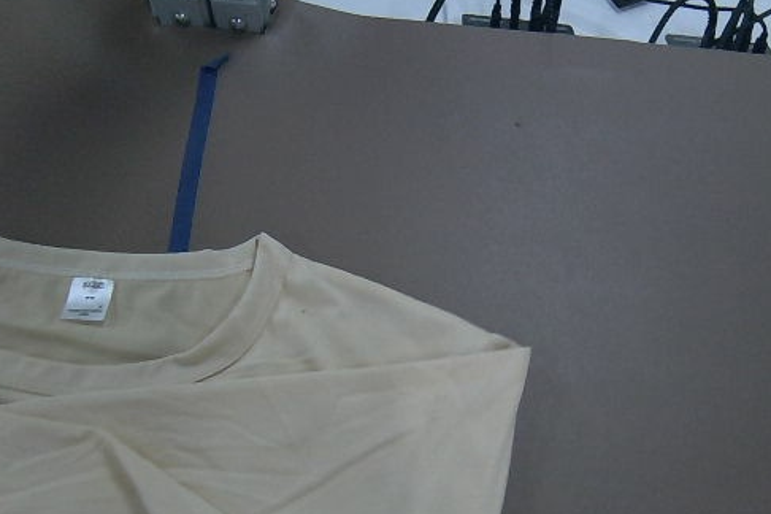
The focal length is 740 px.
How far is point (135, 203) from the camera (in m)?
0.394
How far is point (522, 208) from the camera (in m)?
0.424
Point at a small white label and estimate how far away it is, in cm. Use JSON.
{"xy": [88, 300], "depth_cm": 36.8}
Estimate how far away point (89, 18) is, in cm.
44.2
